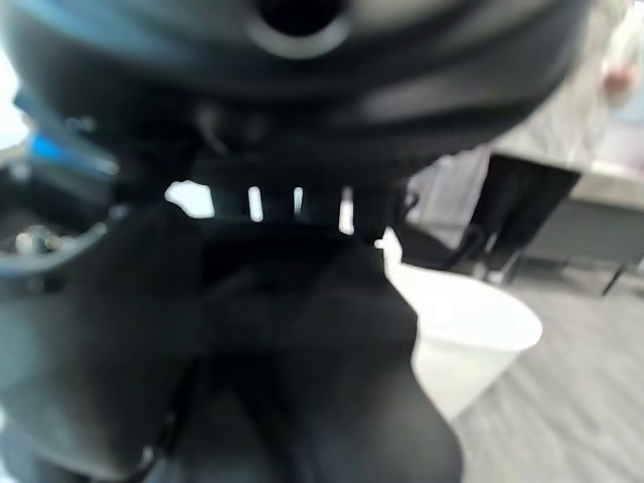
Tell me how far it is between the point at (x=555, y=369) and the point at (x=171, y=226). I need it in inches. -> 57.6 inches
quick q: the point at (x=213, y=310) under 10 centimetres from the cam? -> Yes
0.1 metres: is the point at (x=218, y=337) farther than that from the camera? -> No
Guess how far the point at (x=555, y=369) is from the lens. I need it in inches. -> 44.4 inches
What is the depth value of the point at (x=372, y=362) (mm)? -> 81 millimetres
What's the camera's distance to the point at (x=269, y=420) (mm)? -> 72 millimetres
